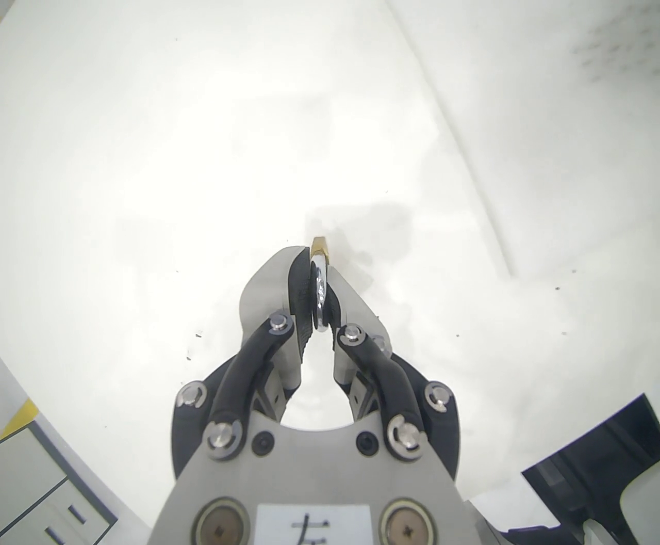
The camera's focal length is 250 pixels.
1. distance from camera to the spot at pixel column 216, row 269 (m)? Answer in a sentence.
From the viewpoint of this photo, the spot at pixel column 216, row 269 is 0.192 m away.
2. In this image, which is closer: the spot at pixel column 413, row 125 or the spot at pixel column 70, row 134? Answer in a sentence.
In this photo, of the spot at pixel column 413, row 125 and the spot at pixel column 70, row 134, the one closer to the camera is the spot at pixel column 413, row 125.
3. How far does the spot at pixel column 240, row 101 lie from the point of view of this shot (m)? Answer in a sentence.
Seen from the camera, the spot at pixel column 240, row 101 lies at a depth of 0.167 m.
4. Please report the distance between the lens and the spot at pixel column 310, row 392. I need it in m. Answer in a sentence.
The distance from the camera to the spot at pixel column 310, row 392 comes out to 0.202 m.
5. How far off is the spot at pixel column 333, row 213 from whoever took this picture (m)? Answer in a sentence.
The depth at the spot at pixel column 333, row 213 is 0.173 m.
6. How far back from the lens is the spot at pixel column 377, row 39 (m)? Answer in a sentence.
The distance from the camera to the spot at pixel column 377, row 39 is 0.149 m.
